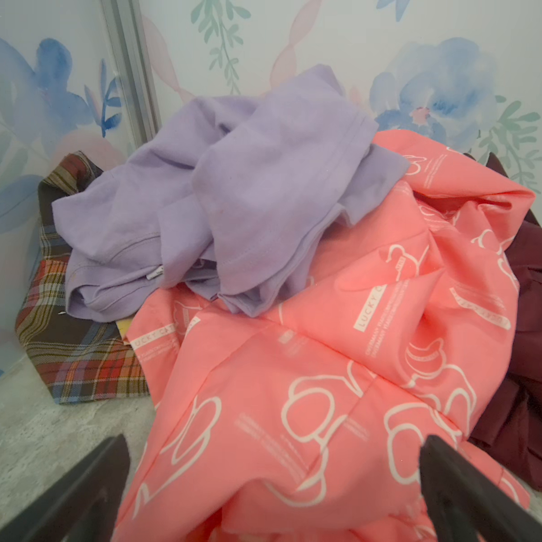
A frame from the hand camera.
Would the plaid cloth at (x=88, y=367) be right of centre in a horizontally flipped copy of this image?
yes
Sorting the image centre and the plaid cloth at (x=88, y=367) by x ascending, which comes first, the centre or the object?
the object
